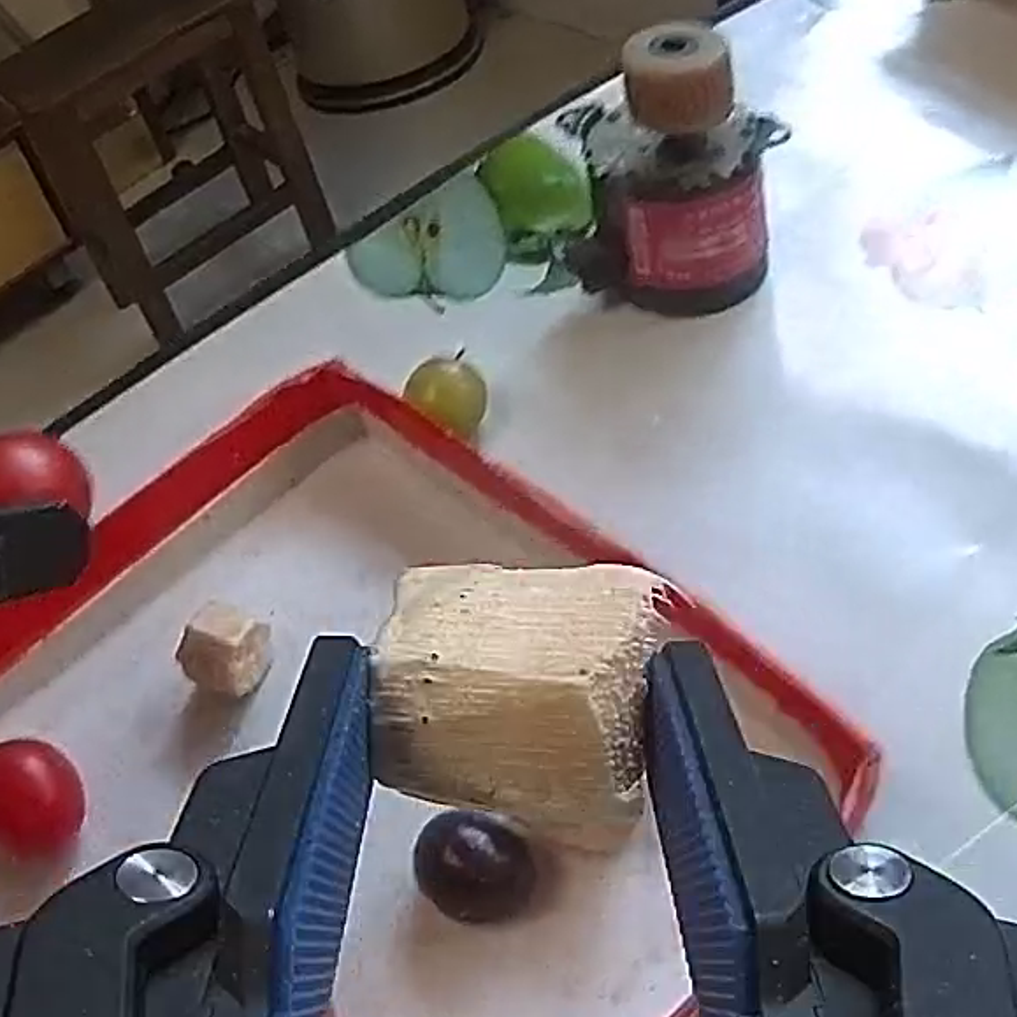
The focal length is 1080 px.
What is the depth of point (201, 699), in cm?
28.3
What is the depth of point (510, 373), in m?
0.35
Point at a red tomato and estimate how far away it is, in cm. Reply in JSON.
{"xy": [27, 796], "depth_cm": 24.1}
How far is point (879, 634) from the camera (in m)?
0.26
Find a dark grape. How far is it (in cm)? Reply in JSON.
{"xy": [475, 863], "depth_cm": 21.5}
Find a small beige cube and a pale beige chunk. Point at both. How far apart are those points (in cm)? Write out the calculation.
Small beige cube: at (222, 649), depth: about 26.7 cm
Pale beige chunk: at (517, 691), depth: about 11.0 cm
Gap in the image plane: about 8.2 cm
Depth gap = 26.7 - 11.0 = 15.7 cm
Distance = sqrt(gap in the image plane^2 + depth gap^2) = sqrt(8.2^2 + 15.7^2) = 17.7 cm
